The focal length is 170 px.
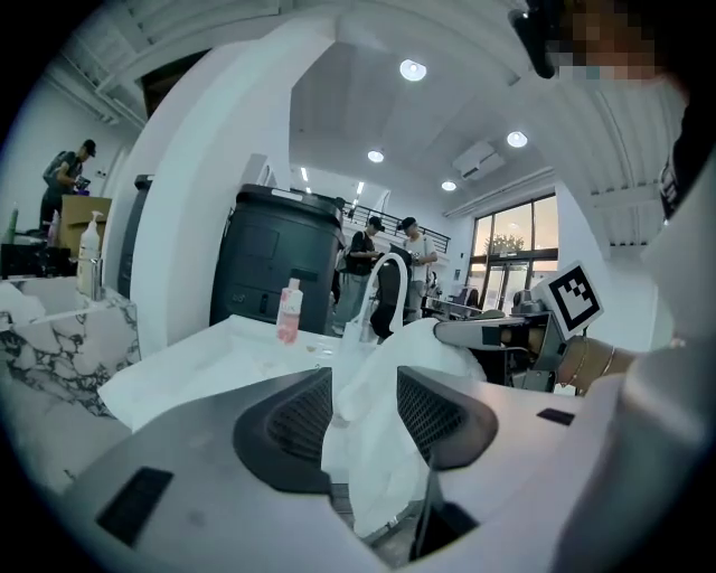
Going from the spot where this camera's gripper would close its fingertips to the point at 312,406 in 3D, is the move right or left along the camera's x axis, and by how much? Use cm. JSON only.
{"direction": "left", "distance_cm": 3.3}

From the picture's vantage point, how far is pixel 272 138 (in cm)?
166.1

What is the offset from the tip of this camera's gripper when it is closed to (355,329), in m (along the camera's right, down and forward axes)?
(-0.034, 0.089, 0.431)

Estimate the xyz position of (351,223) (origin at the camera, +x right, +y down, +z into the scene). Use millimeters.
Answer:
(-383, -2159, 5576)

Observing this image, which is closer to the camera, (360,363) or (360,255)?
(360,363)

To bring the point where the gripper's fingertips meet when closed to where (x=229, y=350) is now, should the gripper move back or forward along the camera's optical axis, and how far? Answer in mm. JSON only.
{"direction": "forward", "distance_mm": 243}

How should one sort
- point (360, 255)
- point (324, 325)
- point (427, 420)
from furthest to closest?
1. point (360, 255)
2. point (324, 325)
3. point (427, 420)

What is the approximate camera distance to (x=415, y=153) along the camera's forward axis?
4.458m

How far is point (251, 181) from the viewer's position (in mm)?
1492

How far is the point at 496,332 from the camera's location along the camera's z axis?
0.475ft

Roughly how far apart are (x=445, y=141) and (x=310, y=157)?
14.336 ft

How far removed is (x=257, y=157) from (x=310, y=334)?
2135mm

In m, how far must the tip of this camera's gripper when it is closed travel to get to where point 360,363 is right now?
0.467

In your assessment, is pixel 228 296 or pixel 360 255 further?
pixel 360 255

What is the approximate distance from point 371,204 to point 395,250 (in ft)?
17.253

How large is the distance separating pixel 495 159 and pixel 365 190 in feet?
14.225

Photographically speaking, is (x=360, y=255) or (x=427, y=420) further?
(x=360, y=255)

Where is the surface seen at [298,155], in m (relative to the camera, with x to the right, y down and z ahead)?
(-2.251, -4.560, 4.787)

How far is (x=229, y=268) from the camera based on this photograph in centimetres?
60.9

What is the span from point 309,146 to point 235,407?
265.37 inches

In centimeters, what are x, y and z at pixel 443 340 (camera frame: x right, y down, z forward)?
(9.6, 6.6, 18.6)

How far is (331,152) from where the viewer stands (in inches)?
188.42

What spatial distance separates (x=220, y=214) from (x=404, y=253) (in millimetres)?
1460

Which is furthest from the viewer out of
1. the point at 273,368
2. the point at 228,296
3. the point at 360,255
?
the point at 360,255

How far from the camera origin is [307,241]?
0.696 metres

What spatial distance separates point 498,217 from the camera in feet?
15.136

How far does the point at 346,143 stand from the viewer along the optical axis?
4499mm
